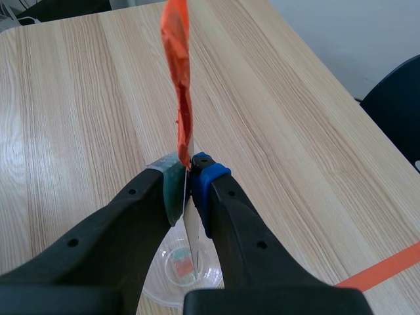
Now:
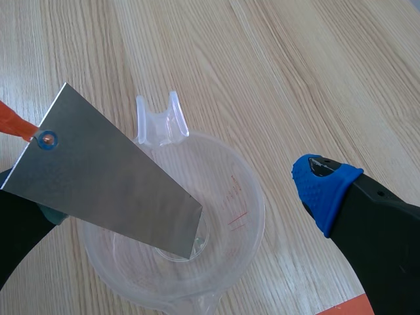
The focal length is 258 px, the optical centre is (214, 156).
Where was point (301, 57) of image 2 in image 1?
[261, 132]
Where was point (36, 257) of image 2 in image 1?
hidden
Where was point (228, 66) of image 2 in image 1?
[209, 144]
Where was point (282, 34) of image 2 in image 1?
[247, 116]
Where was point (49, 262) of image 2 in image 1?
hidden
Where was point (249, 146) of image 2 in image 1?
hidden
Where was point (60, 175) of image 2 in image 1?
moved
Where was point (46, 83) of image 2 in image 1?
[86, 168]
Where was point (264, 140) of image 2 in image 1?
hidden
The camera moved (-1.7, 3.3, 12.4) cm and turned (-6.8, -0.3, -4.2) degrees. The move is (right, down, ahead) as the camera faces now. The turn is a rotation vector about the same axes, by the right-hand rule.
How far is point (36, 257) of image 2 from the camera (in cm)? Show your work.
In image 1: hidden, so can't triangulate
Estimated depth ≈ 20.1 cm
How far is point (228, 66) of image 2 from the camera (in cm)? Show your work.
In image 1: (209, 144)
Lens distortion: small
With the camera's turn undone = (209, 144) rotated by (6.8, 0.3, 4.2) degrees = (212, 113)
Shift in y = 113 − 66 = 47 px
Pixels from centre = 113 − 156 = -43 px
Depth = (focal length × move down − pixels from centre × move ahead) / shift = (258 × 3.3 − (-43) × 12.4) / 47 = (851.4 − (-533.2)) / 47 = 1384.6 / 47 = 29.5 cm
